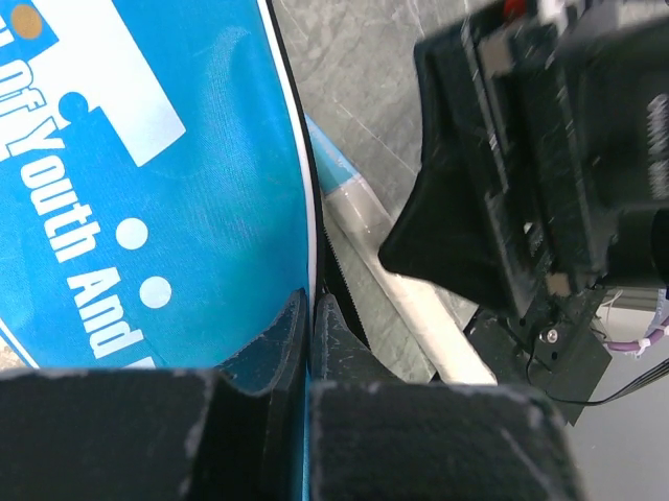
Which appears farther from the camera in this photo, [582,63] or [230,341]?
[230,341]

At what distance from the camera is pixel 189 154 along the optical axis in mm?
160

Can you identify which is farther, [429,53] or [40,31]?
[40,31]

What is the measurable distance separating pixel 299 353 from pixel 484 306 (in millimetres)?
94

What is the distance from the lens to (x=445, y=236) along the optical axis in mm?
167

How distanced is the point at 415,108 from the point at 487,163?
16.4 centimetres

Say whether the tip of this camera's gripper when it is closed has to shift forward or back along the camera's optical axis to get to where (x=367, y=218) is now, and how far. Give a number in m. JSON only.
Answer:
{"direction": "forward", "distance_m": 0.074}

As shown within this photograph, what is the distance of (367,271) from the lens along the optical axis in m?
0.254

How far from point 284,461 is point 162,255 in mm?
118

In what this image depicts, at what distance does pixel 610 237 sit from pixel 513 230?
31 millimetres

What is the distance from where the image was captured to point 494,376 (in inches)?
11.19

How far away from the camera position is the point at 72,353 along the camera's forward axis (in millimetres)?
154

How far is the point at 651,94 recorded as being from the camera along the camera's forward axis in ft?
0.338

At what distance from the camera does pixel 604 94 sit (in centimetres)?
11.1

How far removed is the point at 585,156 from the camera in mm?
115

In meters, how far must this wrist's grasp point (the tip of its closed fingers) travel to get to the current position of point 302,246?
0.021

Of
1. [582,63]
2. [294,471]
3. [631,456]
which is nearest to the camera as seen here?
[294,471]

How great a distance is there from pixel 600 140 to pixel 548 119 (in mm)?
18

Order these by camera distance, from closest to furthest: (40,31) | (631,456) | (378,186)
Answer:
(40,31) → (378,186) → (631,456)

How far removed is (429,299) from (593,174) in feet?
0.417

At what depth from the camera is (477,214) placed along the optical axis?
15.0 centimetres

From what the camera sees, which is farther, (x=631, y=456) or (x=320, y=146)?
(x=631, y=456)

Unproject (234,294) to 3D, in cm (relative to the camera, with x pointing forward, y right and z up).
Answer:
(16.0, -3.8, -1.6)

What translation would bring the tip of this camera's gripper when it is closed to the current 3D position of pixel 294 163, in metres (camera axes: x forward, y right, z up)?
(0.001, -0.008, 0.051)

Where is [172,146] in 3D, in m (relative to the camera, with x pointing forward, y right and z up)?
(0.160, -0.063, 0.042)

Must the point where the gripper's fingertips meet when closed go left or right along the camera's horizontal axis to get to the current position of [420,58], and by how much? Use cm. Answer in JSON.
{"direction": "right", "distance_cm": 3.1}

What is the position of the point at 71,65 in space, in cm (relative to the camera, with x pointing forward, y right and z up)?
(15.7, -10.1, 7.3)
